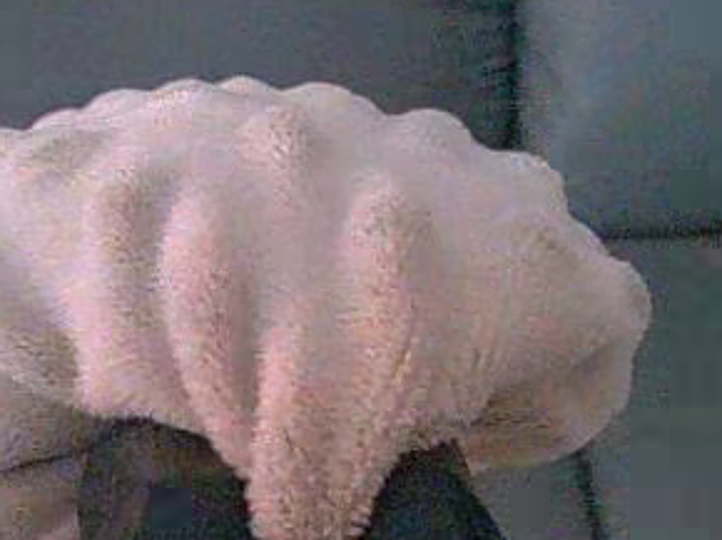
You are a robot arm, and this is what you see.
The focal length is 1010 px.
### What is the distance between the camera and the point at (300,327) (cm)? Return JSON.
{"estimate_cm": 7.9}

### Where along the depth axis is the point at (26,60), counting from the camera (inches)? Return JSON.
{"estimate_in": 22.9}

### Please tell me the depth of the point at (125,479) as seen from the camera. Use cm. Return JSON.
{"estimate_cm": 7.3}

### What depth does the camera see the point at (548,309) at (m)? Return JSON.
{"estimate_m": 0.093}

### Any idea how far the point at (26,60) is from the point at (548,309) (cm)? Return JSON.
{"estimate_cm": 54.9}

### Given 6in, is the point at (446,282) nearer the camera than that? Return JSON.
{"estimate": true}

